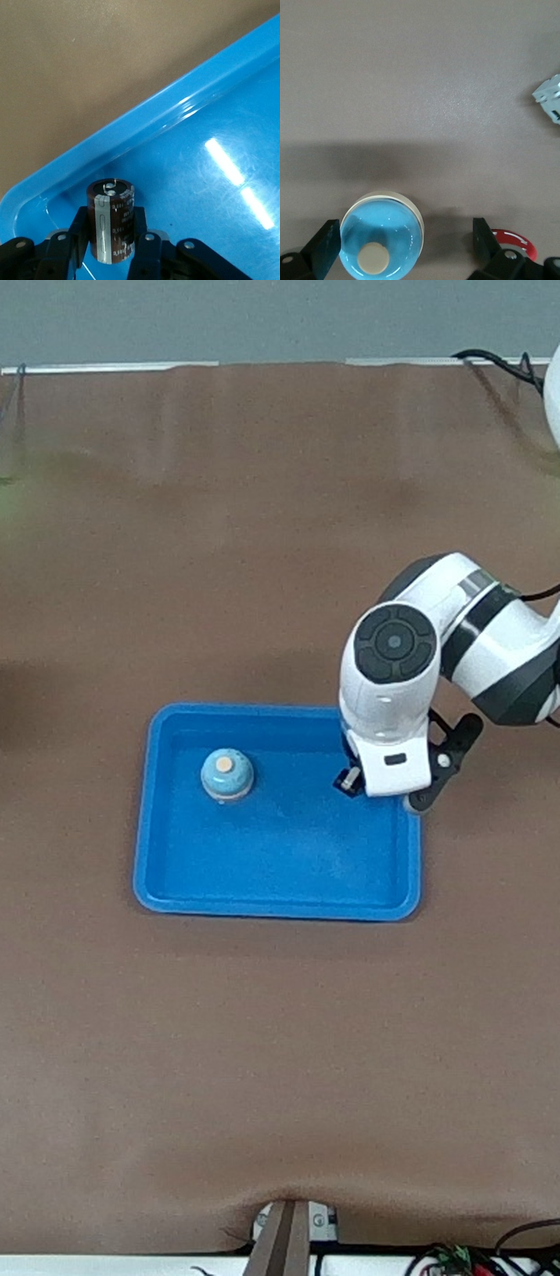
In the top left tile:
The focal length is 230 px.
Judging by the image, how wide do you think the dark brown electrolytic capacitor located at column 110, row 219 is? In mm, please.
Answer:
27 millimeters
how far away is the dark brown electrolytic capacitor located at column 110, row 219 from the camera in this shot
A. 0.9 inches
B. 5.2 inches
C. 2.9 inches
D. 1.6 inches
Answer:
B.
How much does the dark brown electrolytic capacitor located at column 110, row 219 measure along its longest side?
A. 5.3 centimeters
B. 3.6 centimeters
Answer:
A.
